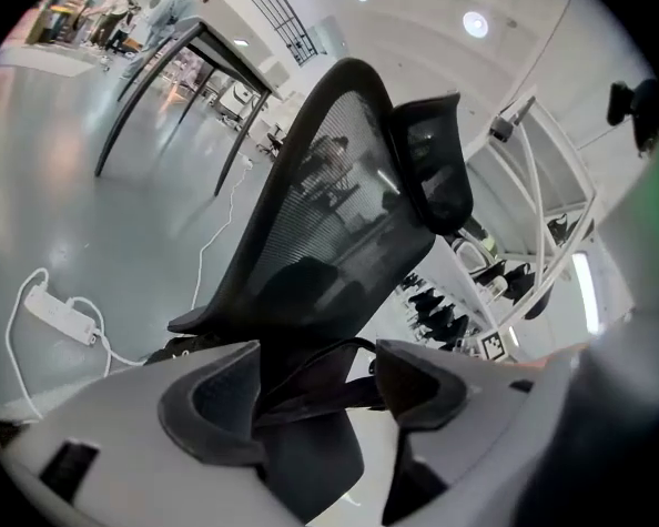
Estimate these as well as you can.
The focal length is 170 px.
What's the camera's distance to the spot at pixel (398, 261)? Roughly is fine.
45 cm
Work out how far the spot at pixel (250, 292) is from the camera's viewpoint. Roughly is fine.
23 cm
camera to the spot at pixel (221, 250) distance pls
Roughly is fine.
76 cm
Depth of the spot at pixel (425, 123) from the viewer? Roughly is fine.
20 cm
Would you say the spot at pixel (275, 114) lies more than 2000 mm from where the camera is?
Yes
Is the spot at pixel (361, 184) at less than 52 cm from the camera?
Yes
